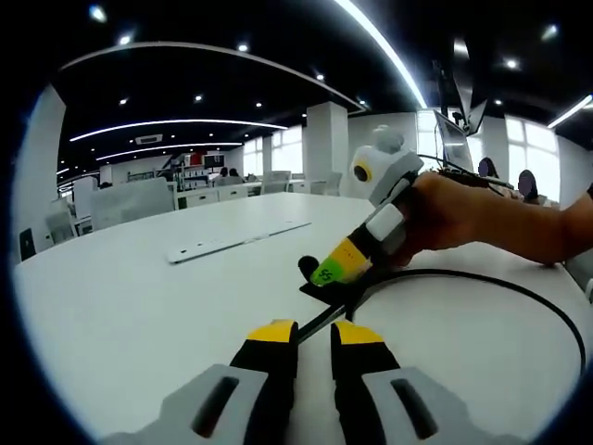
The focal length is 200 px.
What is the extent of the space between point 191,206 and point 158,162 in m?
5.58

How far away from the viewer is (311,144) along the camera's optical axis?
13.911 feet

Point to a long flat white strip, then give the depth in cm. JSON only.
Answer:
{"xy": [236, 243], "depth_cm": 29.6}

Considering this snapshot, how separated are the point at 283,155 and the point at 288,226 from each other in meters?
5.72

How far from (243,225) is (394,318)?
1.161 ft

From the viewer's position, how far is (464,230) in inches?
6.28

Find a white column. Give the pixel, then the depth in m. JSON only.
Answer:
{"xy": [326, 138], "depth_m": 3.945}

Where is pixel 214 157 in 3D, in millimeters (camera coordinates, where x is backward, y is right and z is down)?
(-4512, -2543, -1883)

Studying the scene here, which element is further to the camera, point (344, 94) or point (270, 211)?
point (344, 94)

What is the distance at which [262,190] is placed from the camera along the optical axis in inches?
94.62

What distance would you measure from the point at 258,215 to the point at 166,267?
0.31 m

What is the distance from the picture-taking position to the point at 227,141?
5.63m

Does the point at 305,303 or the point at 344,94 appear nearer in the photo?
the point at 305,303

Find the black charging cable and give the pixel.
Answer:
[445, 272]

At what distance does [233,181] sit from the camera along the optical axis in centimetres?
367.6

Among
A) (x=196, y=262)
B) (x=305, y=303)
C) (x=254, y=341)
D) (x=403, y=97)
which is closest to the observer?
(x=254, y=341)

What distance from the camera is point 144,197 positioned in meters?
0.63

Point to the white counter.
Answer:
(138,306)

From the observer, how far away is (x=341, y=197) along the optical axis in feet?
2.63

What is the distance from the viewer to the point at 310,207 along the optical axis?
1.994 feet

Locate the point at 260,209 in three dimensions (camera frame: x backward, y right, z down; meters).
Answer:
(-0.579, -0.150, -0.055)
